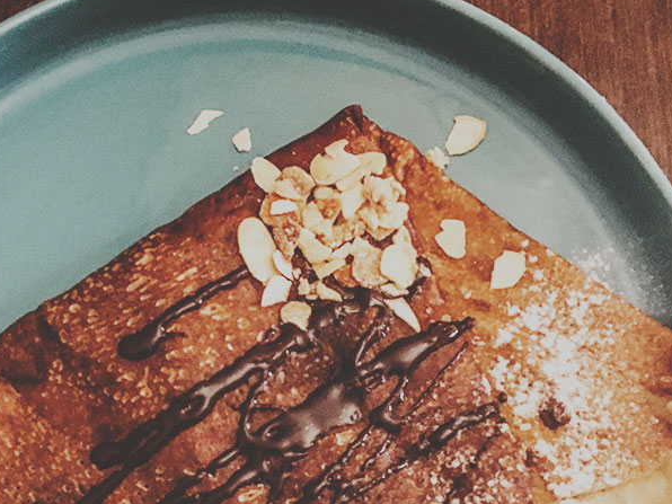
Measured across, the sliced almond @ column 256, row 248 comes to 10 millimetres.
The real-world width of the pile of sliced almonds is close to 51 millimetres.
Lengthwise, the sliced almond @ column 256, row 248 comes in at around 20 millimetres.
